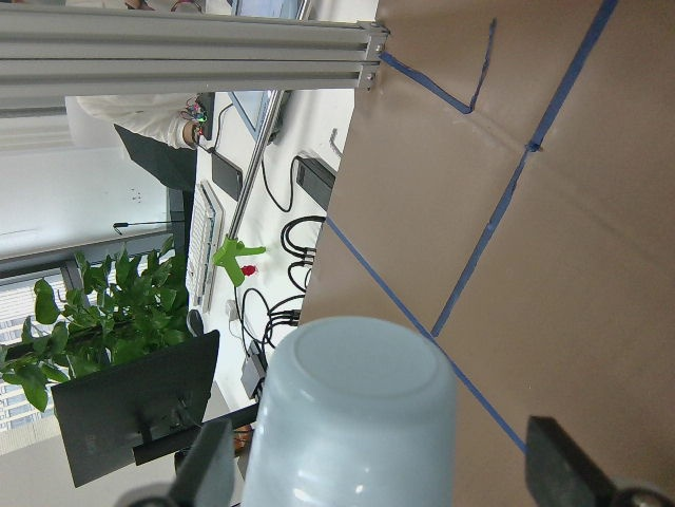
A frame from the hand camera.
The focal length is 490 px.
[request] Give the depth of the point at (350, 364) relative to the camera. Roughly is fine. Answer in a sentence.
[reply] The depth of the point at (350, 364) is 0.14 meters.
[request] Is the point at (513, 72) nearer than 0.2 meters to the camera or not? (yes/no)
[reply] No
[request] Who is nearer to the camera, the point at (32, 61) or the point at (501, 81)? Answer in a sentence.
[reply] Of the point at (32, 61) and the point at (501, 81), the lower depth value goes to the point at (32, 61).
